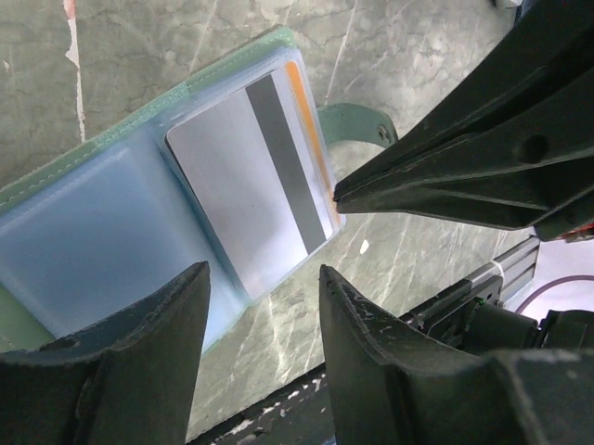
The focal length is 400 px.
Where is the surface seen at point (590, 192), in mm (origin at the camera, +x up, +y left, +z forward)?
(10, -99, 138)

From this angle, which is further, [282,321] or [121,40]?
[282,321]

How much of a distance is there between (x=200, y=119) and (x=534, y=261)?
0.649m

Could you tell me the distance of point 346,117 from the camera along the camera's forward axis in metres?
0.222

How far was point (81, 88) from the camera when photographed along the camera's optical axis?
0.125 meters

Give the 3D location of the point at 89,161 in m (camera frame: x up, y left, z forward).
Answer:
(0.019, 0.066, 0.123)

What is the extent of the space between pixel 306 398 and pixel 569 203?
18.5 cm

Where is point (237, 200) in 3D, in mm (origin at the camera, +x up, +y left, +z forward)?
(9, 24, 160)

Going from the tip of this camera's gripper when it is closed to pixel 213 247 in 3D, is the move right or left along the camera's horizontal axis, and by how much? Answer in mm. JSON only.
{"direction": "left", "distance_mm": 21}

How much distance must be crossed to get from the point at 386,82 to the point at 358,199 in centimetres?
11.4

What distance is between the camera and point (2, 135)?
11.2 centimetres

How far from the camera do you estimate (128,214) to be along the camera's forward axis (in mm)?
134

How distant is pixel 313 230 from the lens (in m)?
0.194

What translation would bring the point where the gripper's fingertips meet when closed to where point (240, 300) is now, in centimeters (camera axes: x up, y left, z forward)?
(-1.7, 1.3, 3.3)

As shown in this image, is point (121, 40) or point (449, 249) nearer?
point (121, 40)

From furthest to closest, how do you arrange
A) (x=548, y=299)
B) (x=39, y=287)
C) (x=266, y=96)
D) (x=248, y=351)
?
(x=548, y=299), (x=248, y=351), (x=266, y=96), (x=39, y=287)

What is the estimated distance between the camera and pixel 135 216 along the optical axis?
13.6 centimetres

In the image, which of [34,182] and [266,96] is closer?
[34,182]

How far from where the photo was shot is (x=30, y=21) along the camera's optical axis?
0.112 m

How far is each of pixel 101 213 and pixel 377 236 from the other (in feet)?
0.630

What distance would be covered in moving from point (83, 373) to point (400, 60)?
0.826ft

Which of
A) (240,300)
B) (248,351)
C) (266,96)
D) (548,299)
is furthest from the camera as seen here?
(548,299)

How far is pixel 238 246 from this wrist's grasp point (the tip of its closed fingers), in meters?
0.024

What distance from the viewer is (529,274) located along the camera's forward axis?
633mm

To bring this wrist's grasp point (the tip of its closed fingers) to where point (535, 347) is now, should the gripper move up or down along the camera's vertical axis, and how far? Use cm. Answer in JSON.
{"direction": "down", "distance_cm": 9.6}

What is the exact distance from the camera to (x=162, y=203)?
0.142 meters

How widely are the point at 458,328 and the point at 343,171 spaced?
0.260 m
